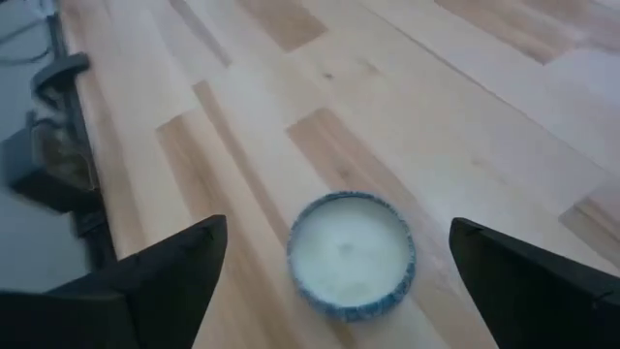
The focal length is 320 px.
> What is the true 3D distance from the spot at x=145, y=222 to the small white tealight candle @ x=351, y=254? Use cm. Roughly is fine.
approximately 15 centimeters
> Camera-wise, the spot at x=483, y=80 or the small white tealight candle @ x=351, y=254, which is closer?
the small white tealight candle @ x=351, y=254
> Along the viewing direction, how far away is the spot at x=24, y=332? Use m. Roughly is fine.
approximately 0.04 meters
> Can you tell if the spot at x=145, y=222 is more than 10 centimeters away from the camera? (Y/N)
Y
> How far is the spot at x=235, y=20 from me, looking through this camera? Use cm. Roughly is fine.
approximately 32 centimeters
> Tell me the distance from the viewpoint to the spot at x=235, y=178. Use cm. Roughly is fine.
approximately 22 centimeters
